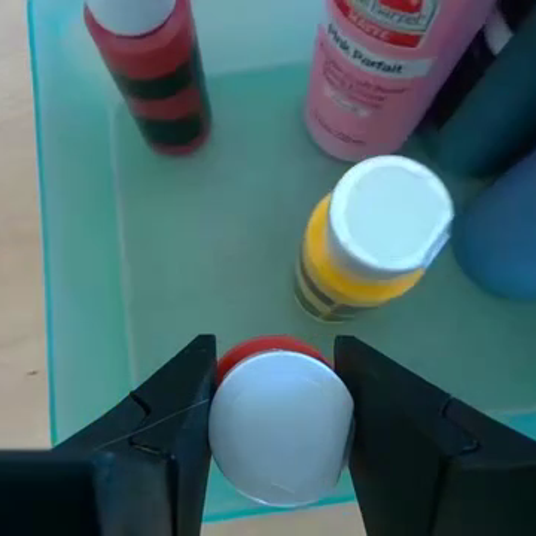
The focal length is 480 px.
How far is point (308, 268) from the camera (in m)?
0.140
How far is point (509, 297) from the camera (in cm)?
19.4
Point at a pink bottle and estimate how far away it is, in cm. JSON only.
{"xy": [390, 42], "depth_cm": 13.1}
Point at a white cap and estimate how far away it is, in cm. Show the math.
Location: (280, 408)
Edges: (269, 503), (289, 351)
Size in pixels = √((289 − 269)² + (503 − 351)²) = 153 px
Actual size ≈ 2.6 cm
Depth = focal length × actual size ÷ size in pixels = 480 × 2.6 ÷ 153 = 8.2 cm
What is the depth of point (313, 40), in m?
0.228
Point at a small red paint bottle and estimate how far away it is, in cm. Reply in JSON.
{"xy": [142, 30], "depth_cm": 14.2}
